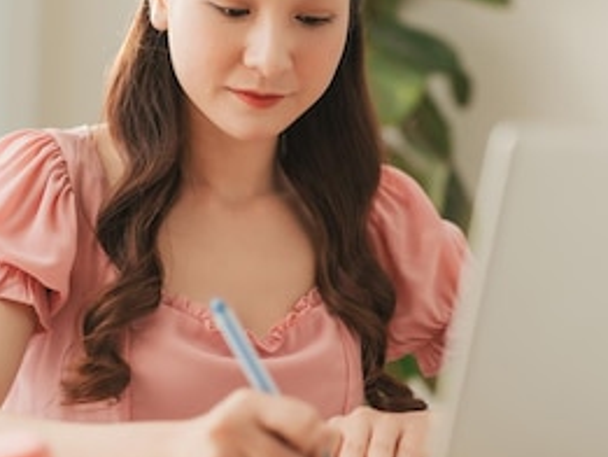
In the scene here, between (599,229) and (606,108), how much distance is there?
2254mm

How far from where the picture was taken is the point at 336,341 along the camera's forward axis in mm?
1671

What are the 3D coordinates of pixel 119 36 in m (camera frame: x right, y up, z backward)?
(-0.35, 0.37, -3.53)

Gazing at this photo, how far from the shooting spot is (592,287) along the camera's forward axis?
2.71 feet

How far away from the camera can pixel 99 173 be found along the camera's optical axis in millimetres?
1661

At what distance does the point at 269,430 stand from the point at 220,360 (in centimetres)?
52

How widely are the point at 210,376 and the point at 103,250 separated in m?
0.14

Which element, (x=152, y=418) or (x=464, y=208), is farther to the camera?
(x=464, y=208)

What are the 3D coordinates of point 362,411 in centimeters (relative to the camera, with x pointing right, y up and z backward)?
(4, -13, -137)

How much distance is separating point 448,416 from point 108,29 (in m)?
2.76

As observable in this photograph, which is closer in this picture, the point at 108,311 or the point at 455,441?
the point at 455,441

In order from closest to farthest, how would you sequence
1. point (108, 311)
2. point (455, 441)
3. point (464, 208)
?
point (455, 441) < point (108, 311) < point (464, 208)

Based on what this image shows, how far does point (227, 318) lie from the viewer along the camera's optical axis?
107 cm

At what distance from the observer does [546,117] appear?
10.1 ft

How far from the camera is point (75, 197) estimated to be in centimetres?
163

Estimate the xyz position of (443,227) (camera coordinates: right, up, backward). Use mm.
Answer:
(138, 1, -1830)

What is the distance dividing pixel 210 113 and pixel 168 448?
45cm

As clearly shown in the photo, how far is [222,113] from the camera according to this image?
154cm

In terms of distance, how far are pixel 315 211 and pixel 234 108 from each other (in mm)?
217

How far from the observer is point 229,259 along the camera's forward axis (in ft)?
5.45

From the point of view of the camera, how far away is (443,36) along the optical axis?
10.5 ft

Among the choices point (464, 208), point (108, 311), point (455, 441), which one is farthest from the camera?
point (464, 208)

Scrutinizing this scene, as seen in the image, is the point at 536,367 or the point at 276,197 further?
the point at 276,197
